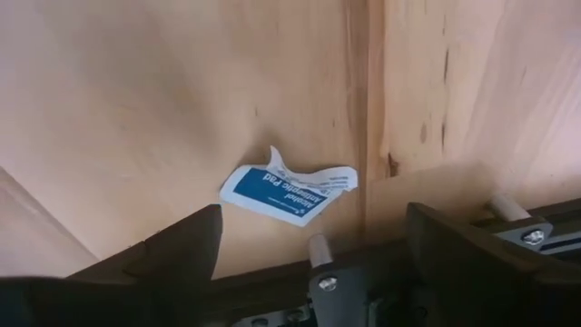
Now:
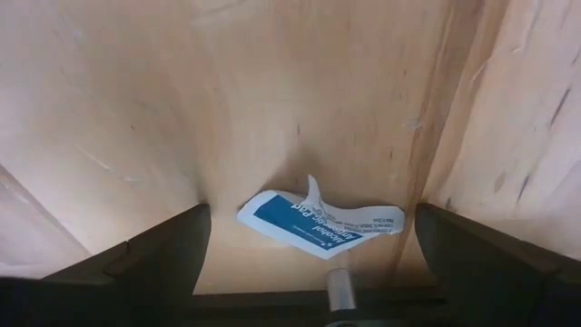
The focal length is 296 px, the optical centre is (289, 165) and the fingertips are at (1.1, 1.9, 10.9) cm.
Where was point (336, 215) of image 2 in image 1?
[299, 178]
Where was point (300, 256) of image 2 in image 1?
[281, 227]
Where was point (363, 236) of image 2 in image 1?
[328, 197]
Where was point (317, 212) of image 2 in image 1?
[282, 175]
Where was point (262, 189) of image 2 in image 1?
[236, 167]
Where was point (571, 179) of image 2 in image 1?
[476, 122]
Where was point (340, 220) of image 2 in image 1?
[303, 180]
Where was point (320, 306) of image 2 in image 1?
[305, 271]
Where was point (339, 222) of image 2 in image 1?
[302, 183]
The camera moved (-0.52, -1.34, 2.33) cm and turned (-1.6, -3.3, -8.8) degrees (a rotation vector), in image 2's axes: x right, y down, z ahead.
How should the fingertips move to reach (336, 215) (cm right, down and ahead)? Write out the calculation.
Same point in image 1: (299, 178)
Lens distortion: small
With the camera's turn undone = (299, 178) rotated by (1.6, 3.3, 8.8) degrees = (315, 172)
Shift in y = 172 − 215 = -43 px
Pixels from centre = 172 − 165 = 7 px
Depth = (focal length × move down − pixels from centre × move ahead) ÷ shift = (296 × (-1.34) − 7 × 2.33) ÷ (-43) = (-396.64 − 16.31) ÷ (-43) = -412.95 ÷ (-43) = 9.6 cm
Right of the camera = (x − centre x) × depth ÷ focal length = (336 − 289) × 9.6 ÷ 296 = 1.5 cm
Down from the camera = (y − centre y) × depth ÷ focal length = (215 − 165) × 9.6 ÷ 296 = 1.6 cm
From the fingertips = (right, down, depth) − fingertips = (1.5, 1.6, 9.6) − (1.1, 1.9, 10.9) = (0.4, -0.3, -1.3) cm
If I closed now, would that point be between the fingertips? yes
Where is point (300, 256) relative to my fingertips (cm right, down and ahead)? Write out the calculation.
Same point in image 1: (281, 227)
Lens distortion: small
With the camera's turn undone = (281, 227) rotated by (1.6, 3.3, 8.8) degrees = (289, 218)
Shift in y = 218 − 256 = -38 px
Pixels from centre = 218 − 165 = 53 px
Depth = (focal length × move down − pixels from centre × move ahead) ÷ shift = (296 × (-1.34) − 53 × 2.33) ÷ (-38) = (-396.64 − 123.49) ÷ (-38) = -520.13 ÷ (-38) = 13.7 cm
Right of the camera = (x − centre x) × depth ÷ focal length = (300 − 289) × 13.7 ÷ 296 = 0.5 cm
Down from the camera = (y − centre y) × depth ÷ focal length = (256 − 165) × 13.7 ÷ 296 = 4.2 cm
From the fingertips = (right, down, depth) − fingertips = (0.5, 4.2, 13.7) − (1.1, 1.9, 10.9) = (-0.6, 2.3, 2.8) cm
If I closed now, would that point be between the fingertips? no
